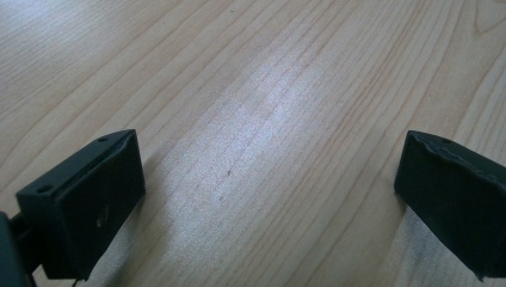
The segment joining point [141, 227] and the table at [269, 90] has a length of 7.4 centimeters.
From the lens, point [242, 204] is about 9.4 centimeters away.
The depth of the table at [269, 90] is 11.3 centimeters.
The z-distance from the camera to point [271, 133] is 10.5 centimeters.
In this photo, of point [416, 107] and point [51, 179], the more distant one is point [416, 107].
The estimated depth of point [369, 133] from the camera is 10.6 centimeters.
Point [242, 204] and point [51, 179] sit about 5.7 centimeters from each other.
